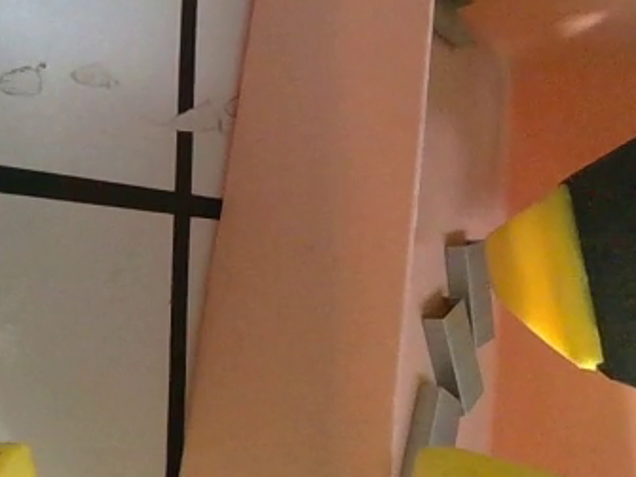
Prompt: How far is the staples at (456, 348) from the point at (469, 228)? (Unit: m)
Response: 0.036 metres

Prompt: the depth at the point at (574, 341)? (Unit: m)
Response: 0.146 metres

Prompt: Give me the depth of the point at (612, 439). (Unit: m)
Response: 0.197 metres

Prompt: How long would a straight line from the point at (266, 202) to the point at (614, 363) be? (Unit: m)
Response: 0.068 metres

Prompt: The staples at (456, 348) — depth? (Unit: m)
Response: 0.194 metres

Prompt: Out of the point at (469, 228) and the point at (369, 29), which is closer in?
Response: the point at (369, 29)

